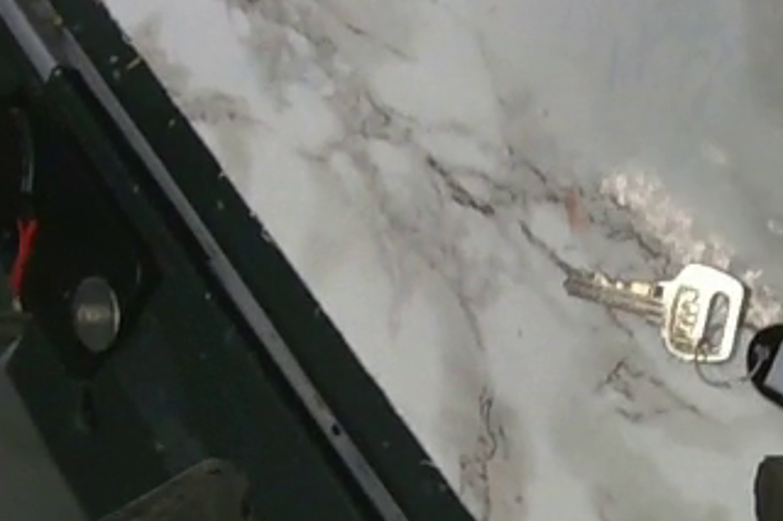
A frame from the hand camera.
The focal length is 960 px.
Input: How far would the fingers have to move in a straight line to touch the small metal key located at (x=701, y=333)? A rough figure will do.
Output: My estimate: 5 inches.
